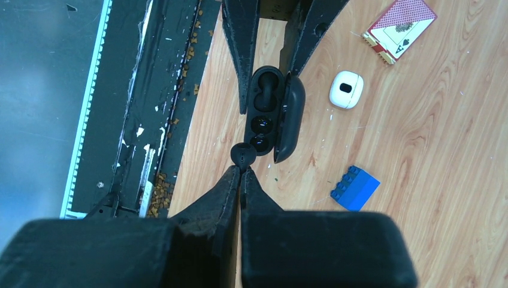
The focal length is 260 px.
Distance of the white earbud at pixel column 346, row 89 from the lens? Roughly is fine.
Approx. 38 centimetres
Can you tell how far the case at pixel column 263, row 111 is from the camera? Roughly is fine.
Approx. 18 centimetres
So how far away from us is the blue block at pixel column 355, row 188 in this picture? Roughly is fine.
Approx. 39 centimetres
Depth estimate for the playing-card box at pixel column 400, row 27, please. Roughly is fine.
Approx. 38 centimetres
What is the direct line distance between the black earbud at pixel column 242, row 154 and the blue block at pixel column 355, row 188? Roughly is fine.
Approx. 30 centimetres
